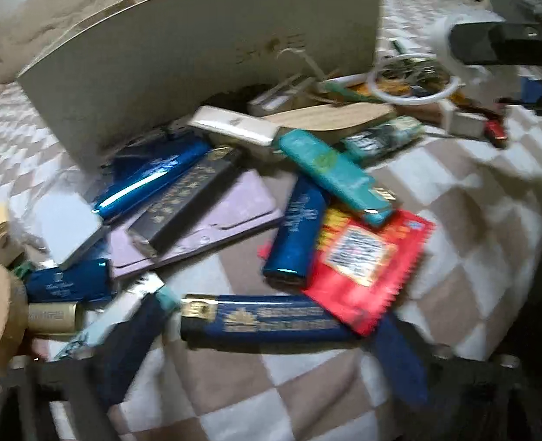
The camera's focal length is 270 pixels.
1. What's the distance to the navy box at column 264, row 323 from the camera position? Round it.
Measured from the camera, the navy box at column 264, row 323 is 4 in away.
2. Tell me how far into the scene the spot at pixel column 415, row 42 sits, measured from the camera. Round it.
Measured from the camera, the spot at pixel column 415, row 42 is 12 in away.
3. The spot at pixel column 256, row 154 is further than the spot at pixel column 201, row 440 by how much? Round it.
The spot at pixel column 256, row 154 is more remote from the camera than the spot at pixel column 201, row 440 by 3 in.
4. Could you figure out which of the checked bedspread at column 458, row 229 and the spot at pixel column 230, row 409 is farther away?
Of the checked bedspread at column 458, row 229 and the spot at pixel column 230, row 409, the one sitting further away is the checked bedspread at column 458, row 229.
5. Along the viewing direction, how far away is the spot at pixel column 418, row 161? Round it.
In this image, the depth of the spot at pixel column 418, row 161 is roughly 7 in.
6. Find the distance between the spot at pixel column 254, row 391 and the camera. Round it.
The z-distance from the camera to the spot at pixel column 254, row 391 is 4 in.
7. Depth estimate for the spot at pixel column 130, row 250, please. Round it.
In camera coordinates, the spot at pixel column 130, row 250 has a depth of 5 in.
